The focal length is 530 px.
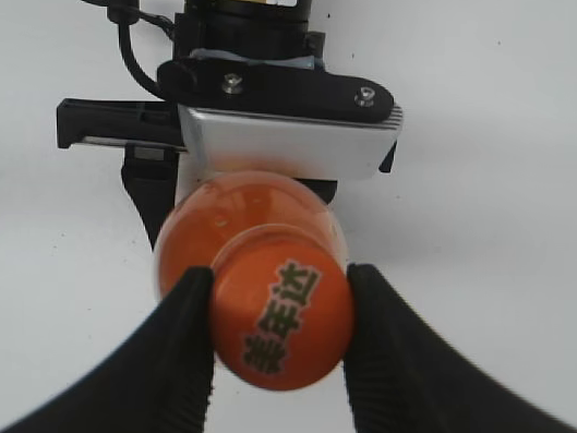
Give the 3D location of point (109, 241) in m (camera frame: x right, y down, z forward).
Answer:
(-0.110, 0.015, 0.331)

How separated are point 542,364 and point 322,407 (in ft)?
0.526

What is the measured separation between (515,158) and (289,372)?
1.053ft

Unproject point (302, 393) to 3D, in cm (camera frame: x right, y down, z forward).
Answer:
(0.9, 11.6, 35.8)

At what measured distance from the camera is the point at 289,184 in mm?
156

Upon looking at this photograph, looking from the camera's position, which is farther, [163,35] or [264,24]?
[163,35]

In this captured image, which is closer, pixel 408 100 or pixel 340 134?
pixel 340 134

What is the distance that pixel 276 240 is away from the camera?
11.0 centimetres

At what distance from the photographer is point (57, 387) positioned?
0.332 meters

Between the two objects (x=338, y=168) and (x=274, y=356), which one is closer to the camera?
(x=274, y=356)

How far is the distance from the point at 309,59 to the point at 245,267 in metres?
0.106

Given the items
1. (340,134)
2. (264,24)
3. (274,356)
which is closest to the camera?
(274,356)

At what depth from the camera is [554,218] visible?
1.256ft

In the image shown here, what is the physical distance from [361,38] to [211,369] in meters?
0.292

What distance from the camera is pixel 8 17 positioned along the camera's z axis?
1.026 ft

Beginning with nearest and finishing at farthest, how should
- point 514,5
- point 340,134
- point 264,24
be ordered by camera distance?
point 340,134 < point 264,24 < point 514,5

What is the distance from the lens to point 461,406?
2.75 inches

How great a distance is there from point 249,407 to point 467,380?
297 mm

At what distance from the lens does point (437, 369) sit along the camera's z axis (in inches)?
3.12

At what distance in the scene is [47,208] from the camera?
32.4 cm

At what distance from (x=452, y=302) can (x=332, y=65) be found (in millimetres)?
181

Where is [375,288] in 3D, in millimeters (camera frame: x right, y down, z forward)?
(17, 14, 104)

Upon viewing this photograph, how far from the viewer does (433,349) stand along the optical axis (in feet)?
0.278
